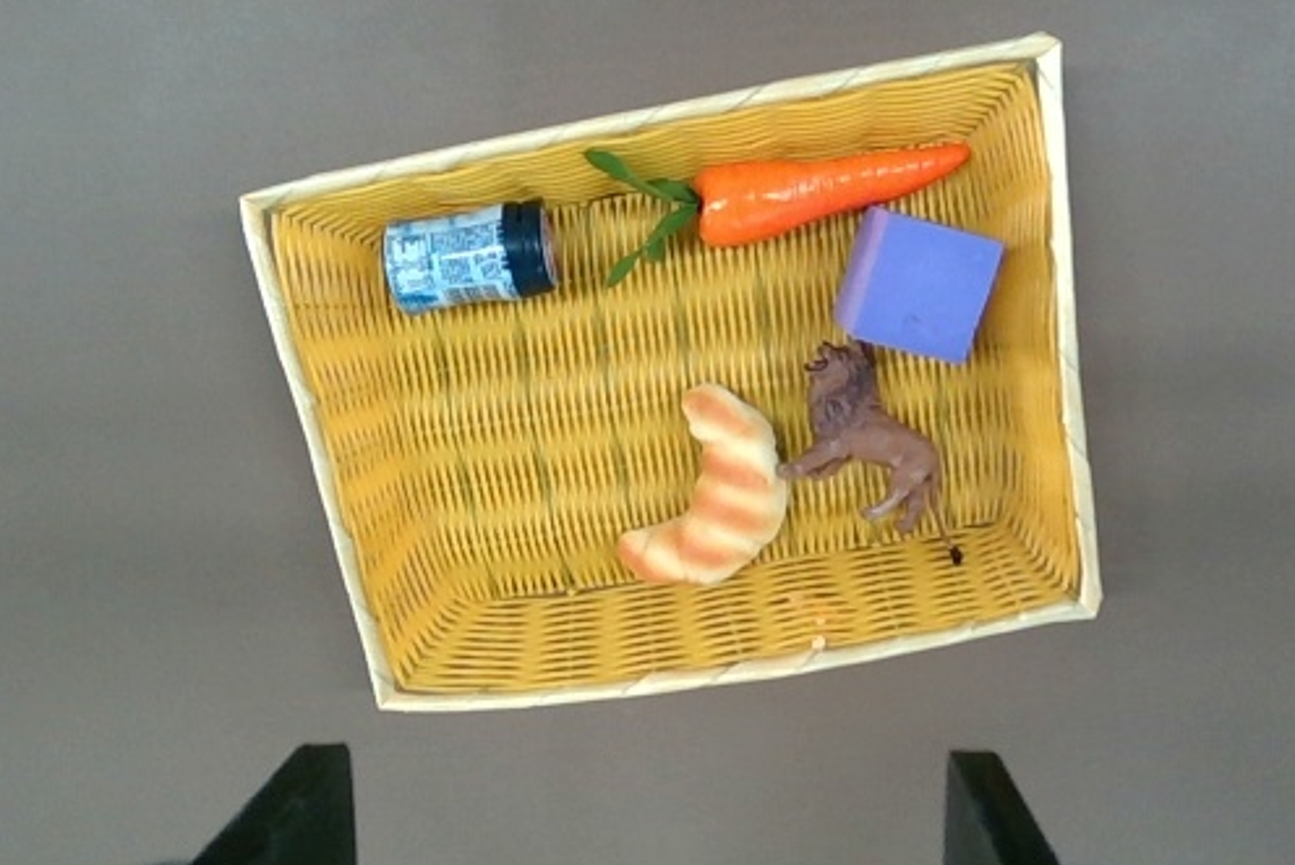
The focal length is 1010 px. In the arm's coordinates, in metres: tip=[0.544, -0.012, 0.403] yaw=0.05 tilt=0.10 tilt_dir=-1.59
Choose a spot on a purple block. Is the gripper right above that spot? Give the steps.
Purple block: at (920, 278)
Spot straight below the gripper: (704, 359)
Offset right in the image ≈ 0.105 m
Offset up in the image ≈ 0.049 m
Image right, in the arm's axes = (cos(yaw), sin(yaw)) = (cos(0.05), sin(0.05)) = (0.999, 0.050)
Image up, in the arm's axes = (-sin(yaw), cos(yaw)) = (-0.050, 0.999)
Move = offset right × image right + offset up × image up = 0.105 × (0.999, 0.050) + 0.049 × (-0.050, 0.999) = (0.102, 0.054) m
New position = tip + move = (0.544, -0.012) + (0.102, 0.054) = (0.646, 0.042) m
Distance to move = √(0.102² + 0.054²) = 0.115 m
Lined up (within 0.02 m)? 0.115 ≥ 0.02, so no
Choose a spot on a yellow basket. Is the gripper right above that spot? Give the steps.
Yellow basket: at (492, 440)
Spot straight below the gripper: (704, 359)
Offset right in the image ≈ -0.120 m
Offset up in the image ≈ -0.045 m
Image right, in the arm's axes = (cos(yaw), sin(yaw)) = (cos(0.05), sin(0.05)) = (0.999, 0.050)
Image up, in the arm's axes = (-sin(yaw), cos(yaw)) = (-0.050, 0.999)
Move = offset right × image right + offset up × image up = -0.120 × (0.999, 0.050) + (-0.045) × (-0.050, 0.999) = (-0.118, -0.051) m
New position = tip + move = (0.544, -0.012) + (-0.118, -0.051) = (0.426, -0.063) m
Distance to move = √((-0.118)² + (-0.051)²) = 0.129 m
Lined up (within 0.02 m)? 0.129 ≥ 0.02, so no
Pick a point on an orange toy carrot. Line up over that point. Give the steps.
Orange toy carrot: at (740, 205)
Spot straight below the gripper: (704, 359)
Offset right in the image ≈ 0.019 m
Offset up in the image ≈ 0.083 m
Image right, in the arm's axes = (cos(yaw), sin(yaw)) = (cos(0.05), sin(0.05)) = (0.999, 0.050)
Image up, in the arm's axes = (-sin(yaw), cos(yaw)) = (-0.050, 0.999)
Move = offset right × image right + offset up × image up = 0.019 × (0.999, 0.050) + 0.083 × (-0.050, 0.999) = (0.015, 0.084) m
New position = tip + move = (0.544, -0.012) + (0.015, 0.084) = (0.559, 0.072) m
Distance to move = √(0.015² + 0.084²) = 0.085 m
Lined up before the move (within 0.02 m)? 0.085 ≥ 0.02, so no
